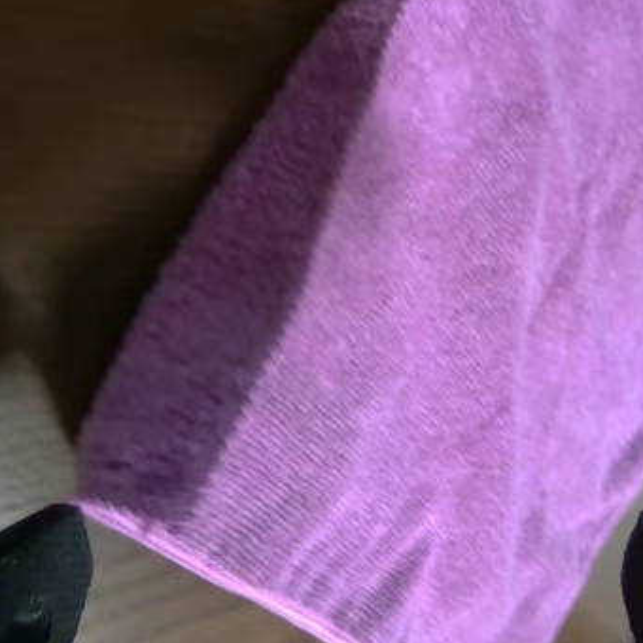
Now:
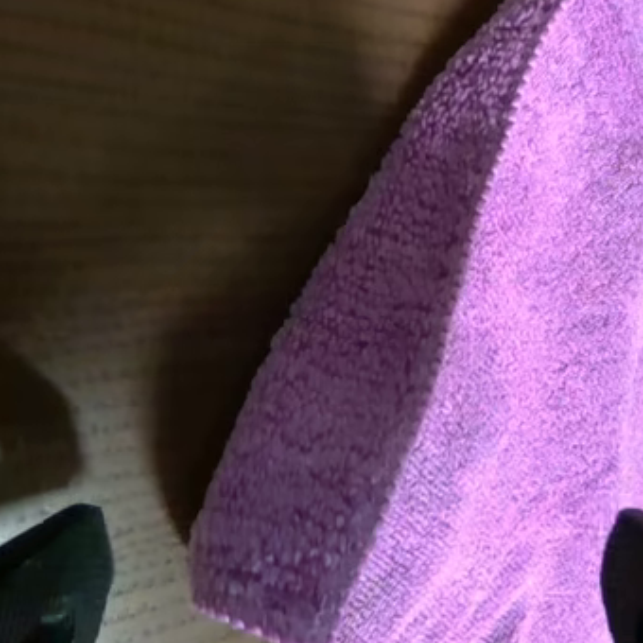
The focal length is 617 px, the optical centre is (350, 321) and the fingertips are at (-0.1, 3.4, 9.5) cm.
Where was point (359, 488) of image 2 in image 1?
[225, 388]
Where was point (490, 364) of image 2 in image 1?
[384, 308]
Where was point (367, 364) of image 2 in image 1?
[245, 288]
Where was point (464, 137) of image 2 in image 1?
[339, 84]
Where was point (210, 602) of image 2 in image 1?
[89, 489]
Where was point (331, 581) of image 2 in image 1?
[195, 466]
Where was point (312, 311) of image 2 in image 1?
[198, 242]
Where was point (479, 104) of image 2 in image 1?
[352, 54]
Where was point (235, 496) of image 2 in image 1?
[116, 402]
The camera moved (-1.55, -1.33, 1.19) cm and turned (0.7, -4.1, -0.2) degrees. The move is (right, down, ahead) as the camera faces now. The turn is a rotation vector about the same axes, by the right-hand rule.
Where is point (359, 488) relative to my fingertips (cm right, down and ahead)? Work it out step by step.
Match in image 1: (225, 388)
Lens distortion: small
Corrected for the turn = (225, 388) rotated by (-0.7, 4.1, 0.2) degrees = (270, 394)
Shift in y = 394 - 488 = -94 px
Pixels from centre = 394 - 321 = 73 px
Depth = (focal length × move down - pixels from centre × move ahead) / shift = (617 × (-1.33) - 73 × 1.19) / (-94) = (-820.61 - 86.87) / (-94) = -907.48 / (-94) = 9.7 cm
Right of the camera = (x - centre x) × depth / focal length = (359 - 350) × 9.7 / 617 = 0.1 cm
Down from the camera = (y - centre y) × depth / focal length = (488 - 321) × 9.7 / 617 = 2.6 cm
Offset = (right, down, depth) - fingertips = (0.1, 2.6, 9.7) - (-0.1, 3.4, 9.5) = (0.2, -0.8, 0.2) cm
Would the fingertips close on that exact spot? yes
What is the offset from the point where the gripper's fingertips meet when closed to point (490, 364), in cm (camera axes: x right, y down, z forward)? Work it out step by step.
Match in image 1: (384, 308)
Lens distortion: small
Corrected for the turn = (384, 308) rotated by (-0.7, 4.1, 0.2) degrees = (429, 316)
Shift in x = 429 - 490 = -61 px
Pixels from centre = 429 - 350 = 79 px
Depth = (focal length × move right - pixels from centre × move ahead) / shift = (617 × (-1.55) - 79 × 1.19) / (-61) = (-956.35 - 94.01) / (-61) = -1050.36 / (-61) = 17.2 cm
Right of the camera = (x - centre x) × depth / focal length = (490 - 350) × 17.2 / 617 = 3.9 cm
Down from the camera = (y - centre y) × depth / focal length = (364 - 321) × 17.2 / 617 = 1.2 cm
Offset = (right, down, depth) - fingertips = (3.9, 1.2, 17.2) - (-0.1, 3.4, 9.5) = (4.0, -2.2, 7.7) cm
Would the fingertips close on that exact spot? no
